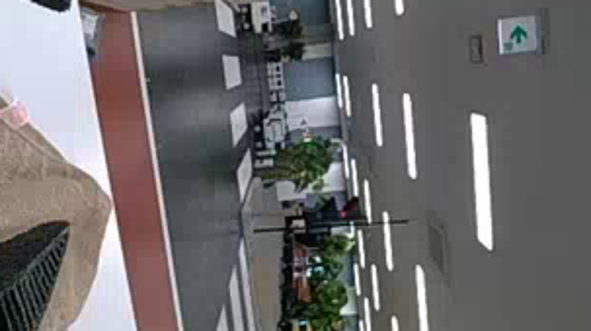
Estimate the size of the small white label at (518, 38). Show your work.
Real span ≈ 21.3 cm
Edges: (517, 18), (520, 51)
Span in the image = sqrt((520 - 517)^2 + (51 - 18)^2) = 33 px
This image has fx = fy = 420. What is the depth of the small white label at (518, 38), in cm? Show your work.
Depth = focal length * real span / span in the image = 420 * 21.3 / 33 = 271.1 cm
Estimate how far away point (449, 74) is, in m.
4.50
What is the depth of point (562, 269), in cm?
281.9
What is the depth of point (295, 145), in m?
9.25
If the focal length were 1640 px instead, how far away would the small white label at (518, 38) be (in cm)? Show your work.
Depth = focal length * real span / span in the image = 1640 * 21.3 / 33 = 1058.5 cm
